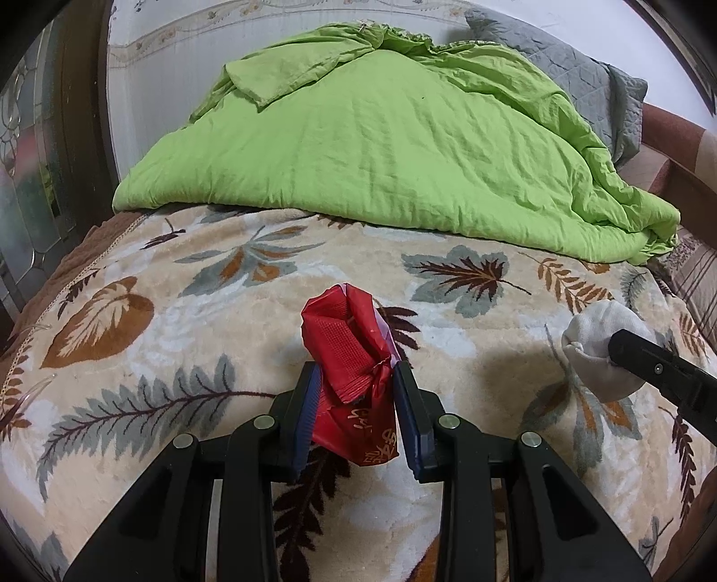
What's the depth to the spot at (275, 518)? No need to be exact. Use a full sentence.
The camera depth at the spot at (275, 518) is 11 centimetres.
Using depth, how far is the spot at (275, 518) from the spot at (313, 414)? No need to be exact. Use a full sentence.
The Euclidean distance from the spot at (275, 518) to the spot at (313, 414) measures 8 centimetres.
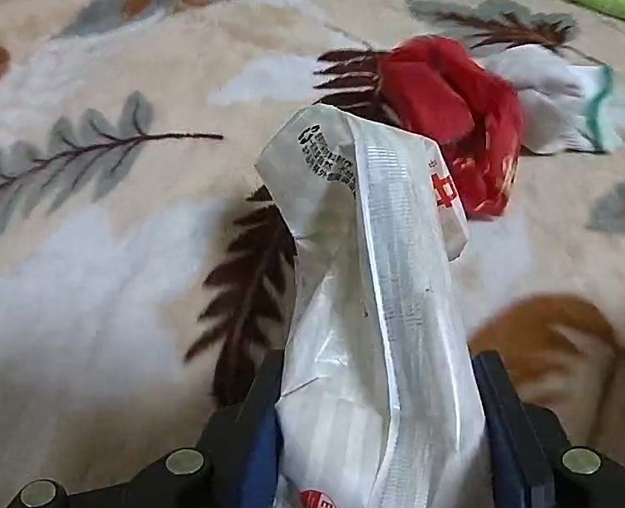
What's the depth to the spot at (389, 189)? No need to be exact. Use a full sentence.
The camera depth at the spot at (389, 189) is 10 centimetres.
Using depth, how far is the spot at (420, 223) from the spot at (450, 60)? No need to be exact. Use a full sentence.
The Euclidean distance from the spot at (420, 223) to the spot at (450, 60) measures 14 centimetres.
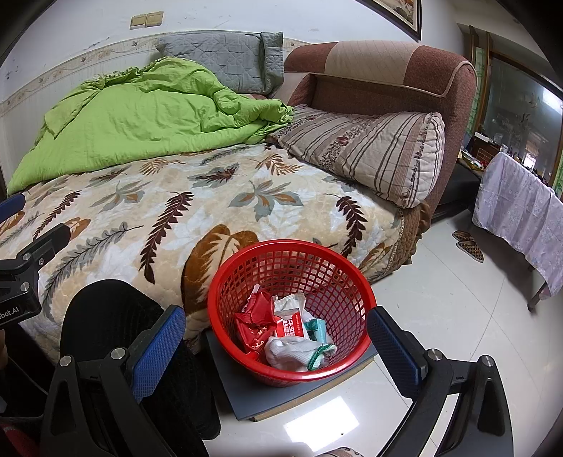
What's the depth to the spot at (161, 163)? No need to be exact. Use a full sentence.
The camera depth at the spot at (161, 163) is 59 centimetres.
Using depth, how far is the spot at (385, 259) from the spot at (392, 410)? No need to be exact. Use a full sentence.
The Euclidean distance from the spot at (385, 259) to the spot at (392, 410) measures 47 centimetres.
